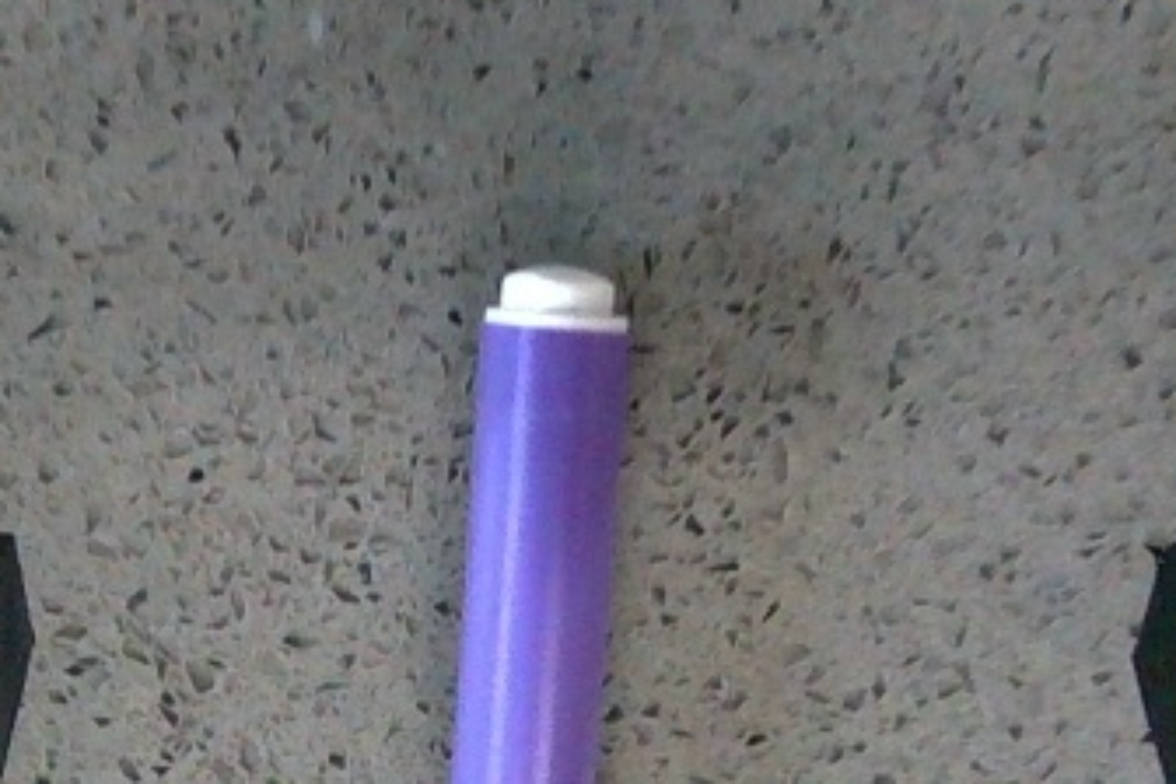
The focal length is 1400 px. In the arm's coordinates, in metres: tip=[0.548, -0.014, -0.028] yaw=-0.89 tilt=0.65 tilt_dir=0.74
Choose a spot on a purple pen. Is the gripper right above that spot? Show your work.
Purple pen: pixel (558, 344)
Going straight down, the gripper lands at: (542, 565)
Error right in the picture ≈ 0.001 m
Error up in the picture ≈ 0.022 m
Picture right, in the arm's axes = (cos(yaw), sin(yaw)) = (cos(-0.89), sin(-0.89)) = (0.629, -0.777)
Picture up, in the arm's axes = (-sin(yaw), cos(yaw)) = (0.777, 0.629)
Move = error right · picture right + error up · picture up = 0.001 · (0.629, -0.777) + 0.022 · (0.777, 0.629) = (0.018, 0.013) m
Goal = tip + move = (0.548, -0.014) + (0.018, 0.013) = (0.566, -0.001) m
Distance to move = √(0.018² + 0.013²) = 0.022 m
Lined up (within 0.02 m)? 0.022 ≥ 0.02, so no
